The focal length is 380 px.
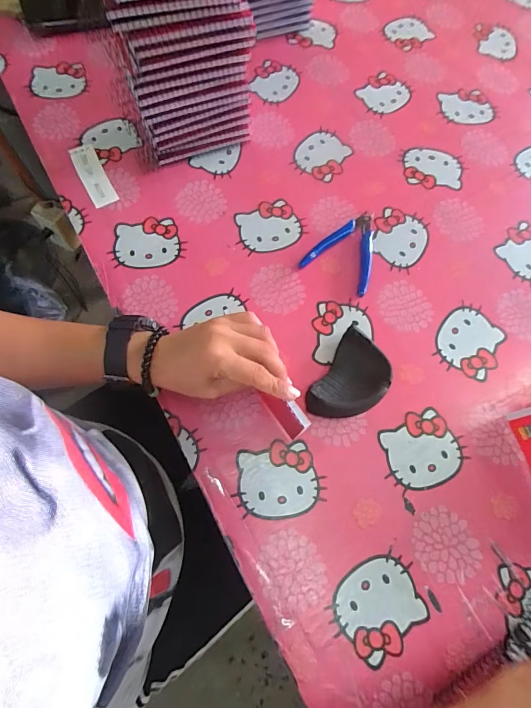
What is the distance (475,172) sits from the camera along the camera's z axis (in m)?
0.529

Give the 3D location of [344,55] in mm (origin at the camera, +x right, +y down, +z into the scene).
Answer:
(126, -472, 601)

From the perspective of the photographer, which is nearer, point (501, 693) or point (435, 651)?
point (501, 693)

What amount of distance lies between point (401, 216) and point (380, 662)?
1.598ft

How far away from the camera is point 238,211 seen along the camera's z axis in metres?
0.493

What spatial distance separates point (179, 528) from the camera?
1.436ft

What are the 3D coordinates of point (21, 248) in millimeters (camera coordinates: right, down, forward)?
(-936, -407, 1460)

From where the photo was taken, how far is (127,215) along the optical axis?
0.488 meters

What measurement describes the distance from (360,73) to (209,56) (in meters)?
0.286

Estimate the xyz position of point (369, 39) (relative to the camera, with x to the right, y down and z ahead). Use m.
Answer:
(0.170, -0.511, 0.619)

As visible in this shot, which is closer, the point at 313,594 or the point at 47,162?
the point at 313,594

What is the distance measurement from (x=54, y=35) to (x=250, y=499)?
0.739 meters

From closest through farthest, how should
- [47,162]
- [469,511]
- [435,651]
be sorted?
[435,651]
[469,511]
[47,162]

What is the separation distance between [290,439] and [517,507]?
9.26 inches

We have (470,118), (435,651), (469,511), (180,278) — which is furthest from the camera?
(470,118)

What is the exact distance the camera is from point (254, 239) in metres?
0.478

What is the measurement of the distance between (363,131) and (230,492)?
1.708ft

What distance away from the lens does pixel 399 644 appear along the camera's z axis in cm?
34.0

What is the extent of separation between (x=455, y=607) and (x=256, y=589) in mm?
184

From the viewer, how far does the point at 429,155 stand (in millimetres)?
534

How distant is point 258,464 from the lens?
0.389 m

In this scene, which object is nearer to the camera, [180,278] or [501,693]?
[501,693]

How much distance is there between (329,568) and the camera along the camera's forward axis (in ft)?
1.176
